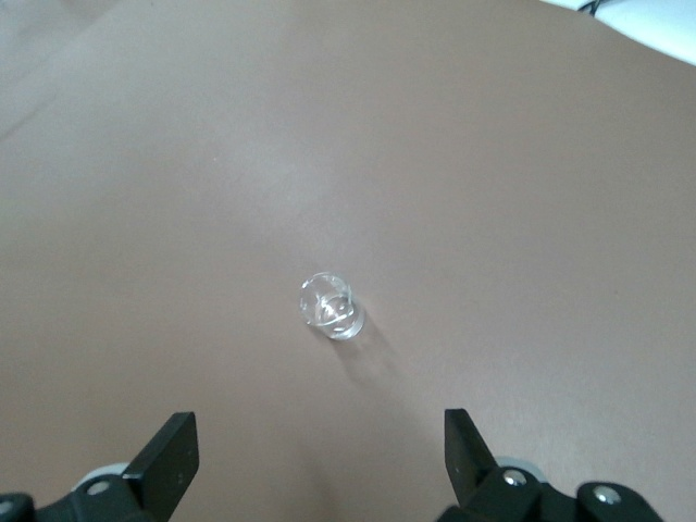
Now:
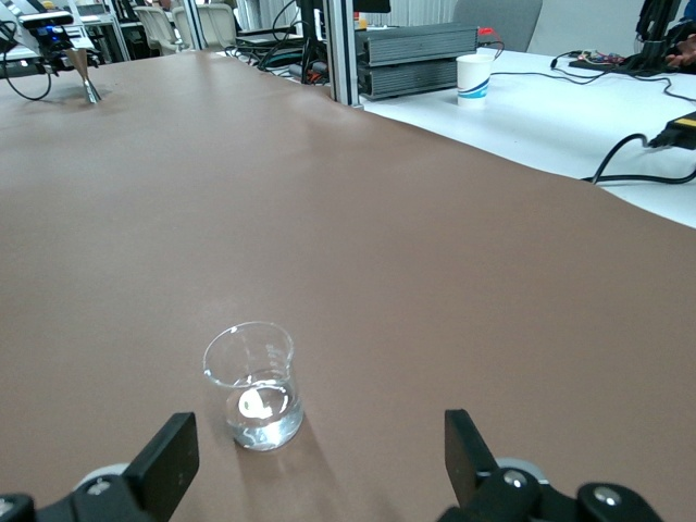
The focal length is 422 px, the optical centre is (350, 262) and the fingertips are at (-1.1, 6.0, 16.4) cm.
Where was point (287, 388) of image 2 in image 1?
[352, 305]
